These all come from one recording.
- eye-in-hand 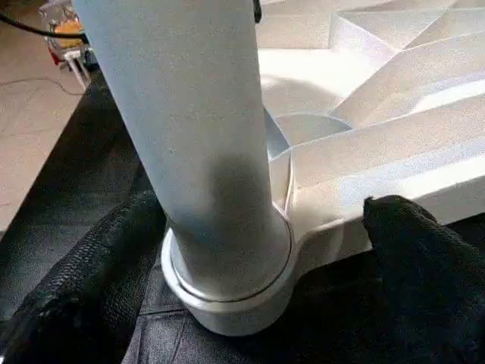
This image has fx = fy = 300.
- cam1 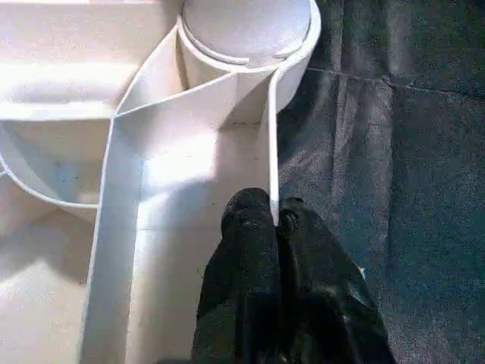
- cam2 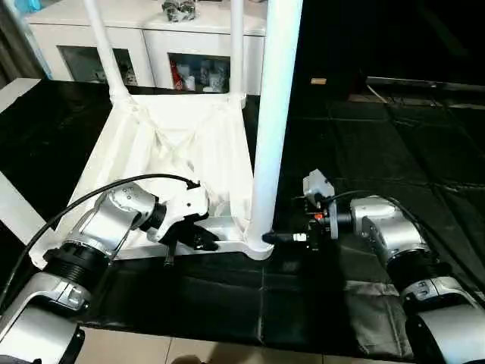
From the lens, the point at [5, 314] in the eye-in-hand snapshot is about 6.1 in away.
